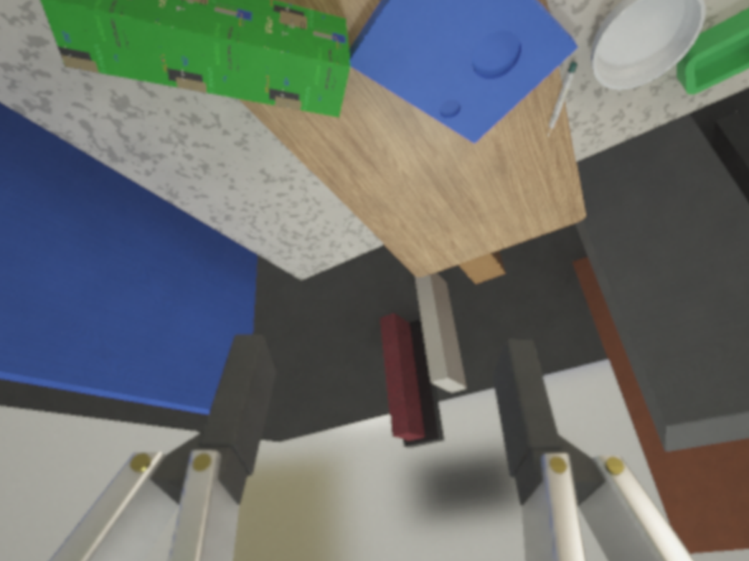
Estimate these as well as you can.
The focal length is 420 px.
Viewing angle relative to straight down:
59°
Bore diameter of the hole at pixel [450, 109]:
22 mm
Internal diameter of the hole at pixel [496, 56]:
46 mm
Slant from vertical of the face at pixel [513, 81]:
89°
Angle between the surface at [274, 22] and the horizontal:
90°
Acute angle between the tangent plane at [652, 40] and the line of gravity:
90°
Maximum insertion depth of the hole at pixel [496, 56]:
7 mm
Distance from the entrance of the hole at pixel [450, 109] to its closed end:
4 mm
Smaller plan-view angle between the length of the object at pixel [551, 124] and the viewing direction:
1°
